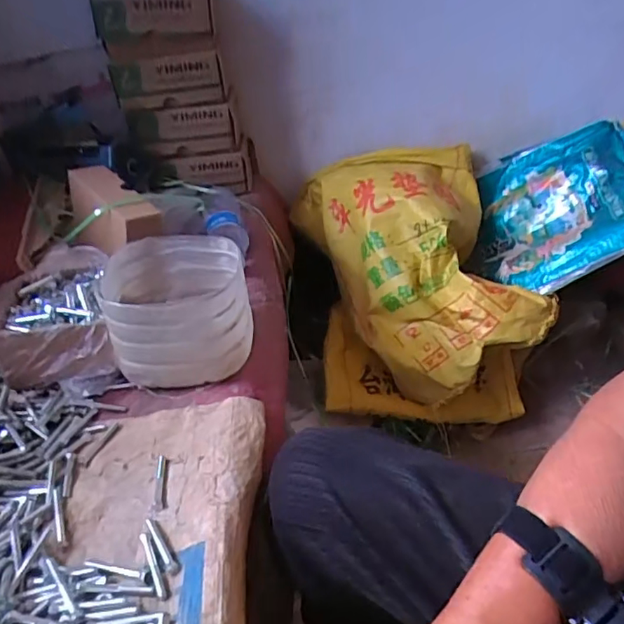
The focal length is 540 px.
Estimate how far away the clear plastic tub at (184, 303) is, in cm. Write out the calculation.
Endpoints: (101, 310), (252, 310)
Actual size ≈ 17.6 cm
Apparent size = 252 − 101 = 151 px
Distance = focal length × actual size ÷ apparent size = 540 × 17.6 ÷ 151 = 62.9 cm
